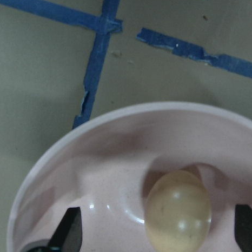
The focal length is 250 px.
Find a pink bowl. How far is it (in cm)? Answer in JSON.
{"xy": [96, 154], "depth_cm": 16.3}
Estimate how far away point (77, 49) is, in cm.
16.1
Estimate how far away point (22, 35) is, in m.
0.158
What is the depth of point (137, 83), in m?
0.167
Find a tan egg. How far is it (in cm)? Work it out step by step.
Position in the image: (178, 211)
Edges: (145, 210), (211, 210)
Apparent size = 211 - 145 = 66 px
Physical size ~ 4.1 cm
Depth = focal length * physical size / apparent size = 250 * 4.1 / 66 = 15.5 cm
